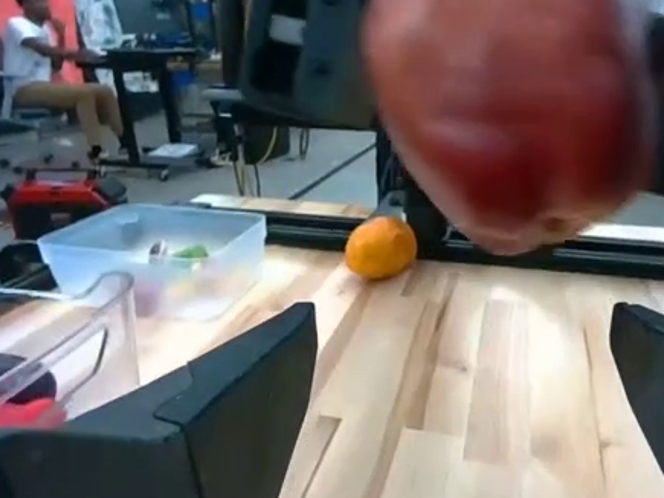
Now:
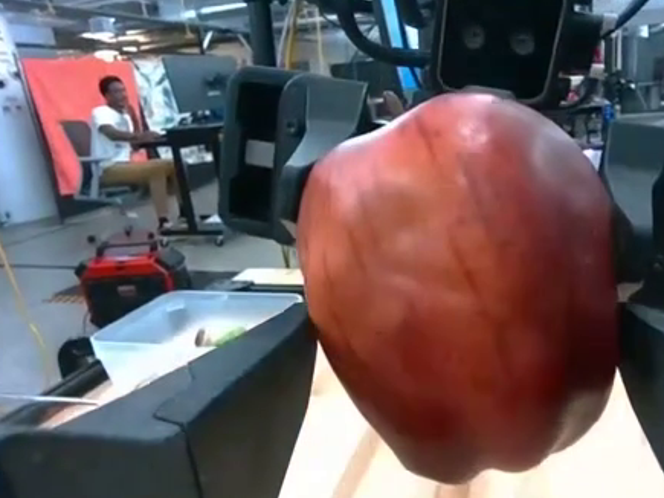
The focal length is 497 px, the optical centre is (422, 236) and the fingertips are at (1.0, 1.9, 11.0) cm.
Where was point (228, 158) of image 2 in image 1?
[252, 30]
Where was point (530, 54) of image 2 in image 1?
out of view
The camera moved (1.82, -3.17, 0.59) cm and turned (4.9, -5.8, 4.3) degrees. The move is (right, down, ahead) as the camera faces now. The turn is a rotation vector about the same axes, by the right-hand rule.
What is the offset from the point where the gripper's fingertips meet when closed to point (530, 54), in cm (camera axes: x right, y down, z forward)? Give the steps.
Same point in image 1: out of view, so can't triangulate
Estimated depth ≈ 18.2 cm
Right of the camera = (x - centre x) · depth / focal length = (530 - 422) · 18.2 / 497 = 4.0 cm
Down from the camera = (y - centre y) · depth / focal length = (54 - 236) · 18.2 / 497 = -6.7 cm
From the fingertips = (right, down, depth) - fingertips = (4.0, -6.7, 18.2) - (1.0, 1.9, 11.0) = (3.0, -8.6, 7.2) cm
Would the fingertips close on that exact spot? no
